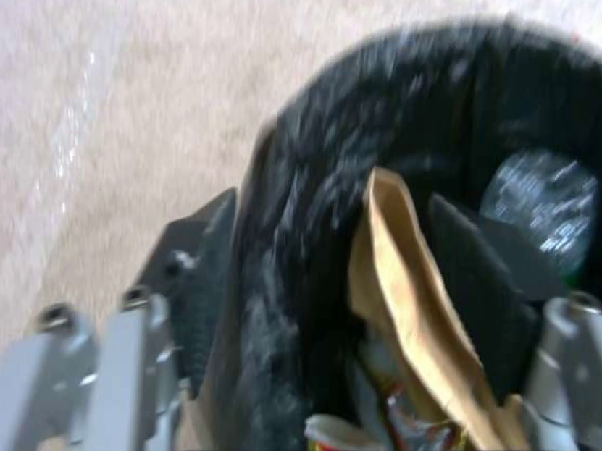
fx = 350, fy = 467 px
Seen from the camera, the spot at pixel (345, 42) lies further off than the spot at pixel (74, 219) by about 6.3 inches.
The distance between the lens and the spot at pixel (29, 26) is 19.4 inches.
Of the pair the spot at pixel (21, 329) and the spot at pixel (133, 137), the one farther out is the spot at pixel (133, 137).
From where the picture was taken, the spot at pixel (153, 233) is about 15.5 inches away.
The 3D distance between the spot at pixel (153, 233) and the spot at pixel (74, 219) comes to 3.5 inches.
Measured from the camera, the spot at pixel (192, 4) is 21.5 inches away.
